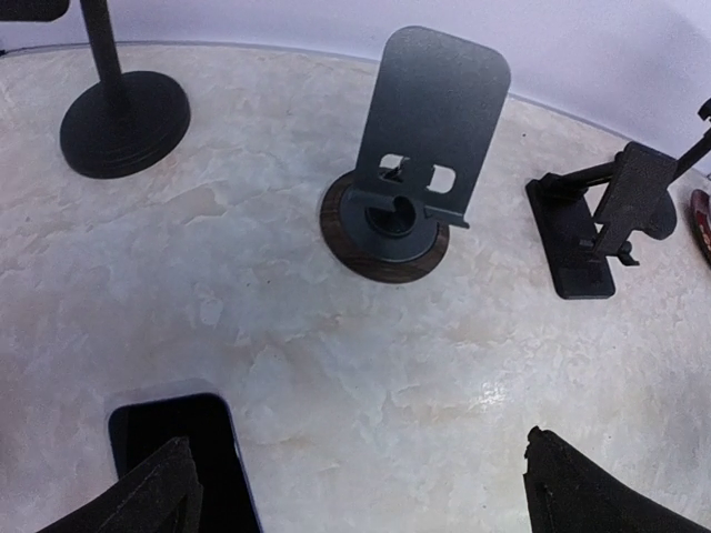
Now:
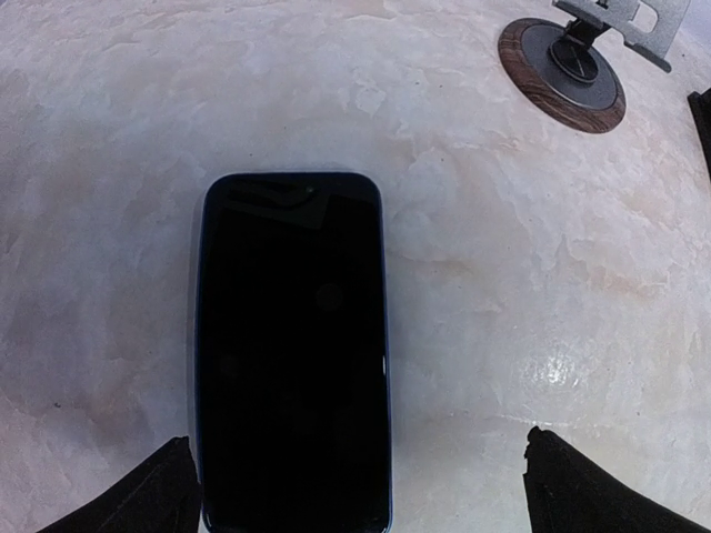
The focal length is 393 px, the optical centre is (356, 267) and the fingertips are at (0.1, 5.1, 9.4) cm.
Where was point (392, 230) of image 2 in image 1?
[245, 424]
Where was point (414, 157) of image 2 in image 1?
[253, 359]
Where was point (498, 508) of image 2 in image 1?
out of view
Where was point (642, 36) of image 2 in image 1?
[441, 197]
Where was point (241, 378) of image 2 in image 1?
out of view
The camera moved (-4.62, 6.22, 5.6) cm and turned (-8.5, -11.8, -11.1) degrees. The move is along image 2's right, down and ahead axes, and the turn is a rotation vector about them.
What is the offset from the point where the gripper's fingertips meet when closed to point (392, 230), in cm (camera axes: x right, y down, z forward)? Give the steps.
In image 1: (245, 424)
Lens distortion: too large to triangulate
Depth by eye ~ 16.3 cm
Right of the camera = (x - centre x) * depth / focal length = (392 - 356) * 16.3 / 393 = 1.5 cm
Down from the camera = (y - centre y) * depth / focal length = (230 - 267) * 16.3 / 393 = -1.5 cm
Offset = (right, down, depth) - fingertips = (1.5, -1.5, 16.3) - (0.1, 5.1, 9.4) = (1.4, -6.6, 6.9) cm
If I closed now, would that point be between the fingertips? no
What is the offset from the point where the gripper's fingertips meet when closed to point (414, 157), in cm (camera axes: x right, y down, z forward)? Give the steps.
In image 1: (253, 359)
Lens distortion: small
Corrected for the turn = (253, 359) rotated by (8.5, 11.8, 11.1) degrees = (328, 285)
Shift in y = 285 - 157 = 128 px
Pixels from centre = 285 - 267 = 18 px
Depth = (focal length * move down - pixels from centre * move ahead) / shift = (393 * 6.22 - 18 * 5.6) / 128 = (2444.46 - 100.8) / 128 = 2343.66 / 128 = 18.3 cm
Right of the camera ~ 2.8 cm
Down from the camera ~ -5.3 cm
Offset = (right, down, depth) - fingertips = (2.8, -5.3, 18.3) - (0.1, 5.1, 9.4) = (2.7, -10.4, 8.9) cm
If I closed now, would that point be between the fingertips? no
